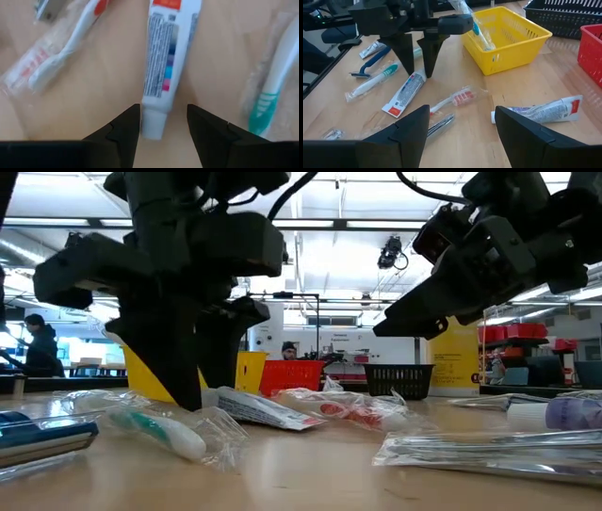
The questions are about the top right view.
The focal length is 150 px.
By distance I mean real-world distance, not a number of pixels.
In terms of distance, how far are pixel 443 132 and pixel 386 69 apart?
0.181 m

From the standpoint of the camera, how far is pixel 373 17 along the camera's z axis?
16.5 cm

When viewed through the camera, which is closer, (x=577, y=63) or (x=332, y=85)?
(x=577, y=63)

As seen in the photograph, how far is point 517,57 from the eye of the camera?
0.241 metres

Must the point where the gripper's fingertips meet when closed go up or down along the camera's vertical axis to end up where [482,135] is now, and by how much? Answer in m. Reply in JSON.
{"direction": "down", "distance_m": 0.044}

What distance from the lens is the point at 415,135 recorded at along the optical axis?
76mm

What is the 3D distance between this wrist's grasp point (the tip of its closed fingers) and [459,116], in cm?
10.4

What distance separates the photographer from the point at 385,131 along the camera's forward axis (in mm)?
67

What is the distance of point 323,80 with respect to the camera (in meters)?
0.319

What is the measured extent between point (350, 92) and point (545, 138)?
0.309 meters

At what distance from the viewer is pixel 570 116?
0.576ft

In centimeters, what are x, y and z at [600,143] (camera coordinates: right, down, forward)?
(16.0, 6.3, 16.2)

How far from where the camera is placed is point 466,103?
22.5cm

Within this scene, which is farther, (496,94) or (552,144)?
(496,94)

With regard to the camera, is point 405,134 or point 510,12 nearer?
point 405,134

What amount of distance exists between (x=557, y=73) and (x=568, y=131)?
107 mm

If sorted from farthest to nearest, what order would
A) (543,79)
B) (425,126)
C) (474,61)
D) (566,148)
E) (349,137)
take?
(474,61), (543,79), (349,137), (425,126), (566,148)

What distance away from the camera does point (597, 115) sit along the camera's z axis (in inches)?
7.24

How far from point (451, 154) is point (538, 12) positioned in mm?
312

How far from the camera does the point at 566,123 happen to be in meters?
0.181

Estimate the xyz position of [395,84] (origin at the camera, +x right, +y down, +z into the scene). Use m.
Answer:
(-0.101, 0.000, 0.277)

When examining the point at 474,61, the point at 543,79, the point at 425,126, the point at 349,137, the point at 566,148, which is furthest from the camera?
the point at 474,61

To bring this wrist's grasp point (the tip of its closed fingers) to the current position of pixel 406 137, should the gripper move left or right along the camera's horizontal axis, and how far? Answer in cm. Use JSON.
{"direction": "left", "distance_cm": 3.0}

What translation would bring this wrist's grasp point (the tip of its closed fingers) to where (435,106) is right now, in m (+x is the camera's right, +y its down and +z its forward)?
(-0.034, 0.014, 0.115)

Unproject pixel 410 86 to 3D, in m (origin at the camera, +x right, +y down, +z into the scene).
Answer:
(-0.066, 0.002, 0.249)

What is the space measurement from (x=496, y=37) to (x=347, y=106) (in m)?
0.324

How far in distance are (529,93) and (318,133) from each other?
1.037ft
